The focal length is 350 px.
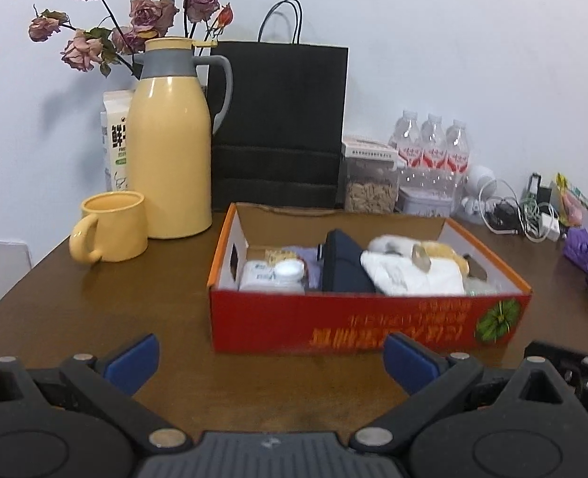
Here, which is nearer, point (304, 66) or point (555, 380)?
point (555, 380)

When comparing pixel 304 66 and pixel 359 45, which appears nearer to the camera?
pixel 304 66

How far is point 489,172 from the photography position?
0.715 meters

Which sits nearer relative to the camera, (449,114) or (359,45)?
(359,45)

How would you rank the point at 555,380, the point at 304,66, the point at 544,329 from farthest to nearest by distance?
the point at 304,66 → the point at 544,329 → the point at 555,380

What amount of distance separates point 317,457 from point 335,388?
0.788 feet

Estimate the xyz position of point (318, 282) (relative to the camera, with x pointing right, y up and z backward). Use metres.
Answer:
(0.024, -0.043, -0.349)

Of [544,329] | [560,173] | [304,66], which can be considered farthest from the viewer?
[560,173]

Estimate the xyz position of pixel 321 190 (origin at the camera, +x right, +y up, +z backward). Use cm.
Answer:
(5.1, 9.1, -65.2)

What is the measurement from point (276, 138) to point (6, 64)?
745 millimetres

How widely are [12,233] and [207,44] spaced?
2.571ft

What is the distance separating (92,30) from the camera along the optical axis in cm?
47.9

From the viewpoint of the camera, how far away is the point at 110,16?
1.754 feet

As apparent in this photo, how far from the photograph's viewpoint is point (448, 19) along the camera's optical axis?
0.630 m

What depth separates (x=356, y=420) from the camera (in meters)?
0.244

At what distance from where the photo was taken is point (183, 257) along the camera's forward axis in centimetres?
47.1

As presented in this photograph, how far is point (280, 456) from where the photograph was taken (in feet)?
0.176

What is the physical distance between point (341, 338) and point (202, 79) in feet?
1.962

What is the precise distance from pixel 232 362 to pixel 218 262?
9.1 centimetres

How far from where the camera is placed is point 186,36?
0.502 meters

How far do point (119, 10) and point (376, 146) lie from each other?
628 millimetres

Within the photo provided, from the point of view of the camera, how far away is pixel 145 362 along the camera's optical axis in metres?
0.117

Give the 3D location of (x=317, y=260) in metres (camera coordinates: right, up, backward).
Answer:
(0.026, -0.023, -0.390)
